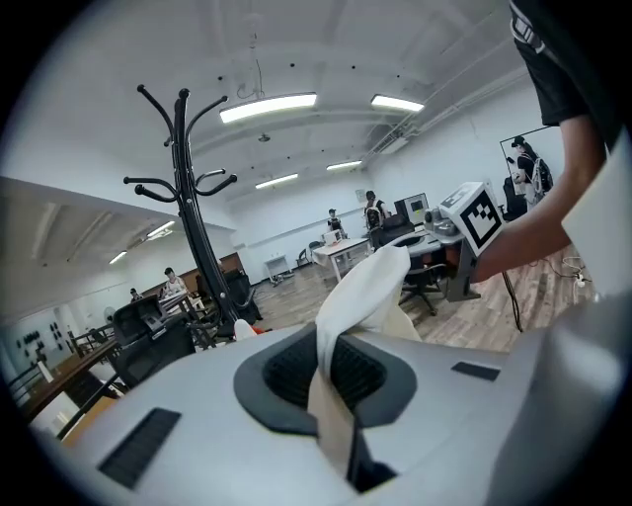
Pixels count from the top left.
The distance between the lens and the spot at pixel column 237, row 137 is 2.25 m.
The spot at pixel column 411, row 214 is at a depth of 2.13 m.
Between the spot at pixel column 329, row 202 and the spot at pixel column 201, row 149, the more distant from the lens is the spot at pixel column 329, row 202.
